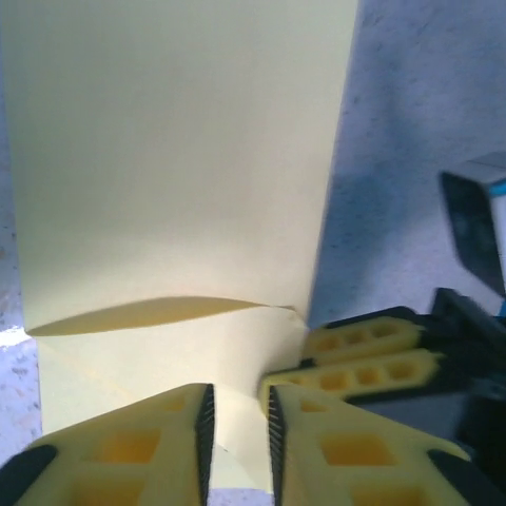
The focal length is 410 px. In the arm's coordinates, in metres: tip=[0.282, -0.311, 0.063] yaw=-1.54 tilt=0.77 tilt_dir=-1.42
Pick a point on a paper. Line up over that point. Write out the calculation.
Paper: at (173, 159)
Where the gripper would land: (121, 311)
Error right in the image ≈ 0.022 m
Error up in the image ≈ 0.045 m
Image right, in the arm's axes = (cos(yaw), sin(yaw)) = (cos(-1.54), sin(-1.54)) = (0.031, -1.000)
Image up, in the arm's axes = (-sin(yaw), cos(yaw)) = (1.000, 0.031)
Move = error right × image right + error up × image up = 0.022 × (0.031, -1.000) + 0.045 × (1.000, 0.031) = (0.046, -0.021) m
Target = tip + move = (0.282, -0.311) + (0.046, -0.021) = (0.328, -0.332) m
Distance to move = √(0.046² + (-0.021)²) = 0.051 m
Already lined up (within 0.02 m)? 0.051 ≥ 0.02, so no
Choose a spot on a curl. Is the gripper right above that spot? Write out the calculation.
Curl: at (162, 314)
Where the gripper would land: (121, 311)
Error right in the image ≈ 0.014 m
Error up in the image ≈ -0.006 m
Image right, in the arm's axes = (cos(yaw), sin(yaw)) = (cos(-1.54), sin(-1.54)) = (0.031, -1.000)
Image up, in the arm's axes = (-sin(yaw), cos(yaw)) = (1.000, 0.031)
Move = error right × image right + error up × image up = 0.014 × (0.031, -1.000) + (-0.006) × (1.000, 0.031) = (-0.006, -0.014) m
Target = tip + move = (0.282, -0.311) + (-0.006, -0.014) = (0.276, -0.325) m
Distance to move = √((-0.006)² + (-0.014)²) = 0.015 m
Lined up (within 0.02 m)? 0.015 < 0.02, so yes
